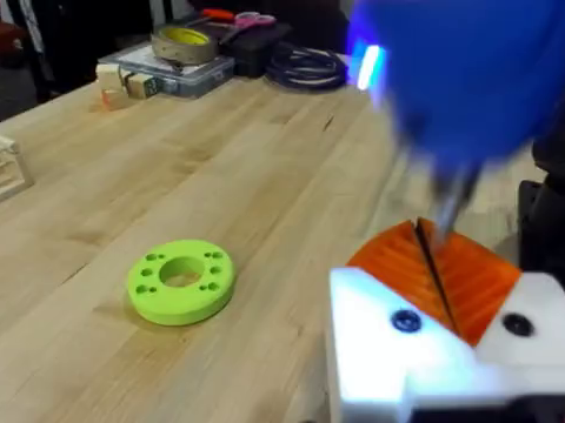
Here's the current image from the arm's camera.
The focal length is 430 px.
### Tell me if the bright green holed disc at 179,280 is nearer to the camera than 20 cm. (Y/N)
N

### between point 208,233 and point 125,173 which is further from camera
point 125,173

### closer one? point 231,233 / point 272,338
point 272,338

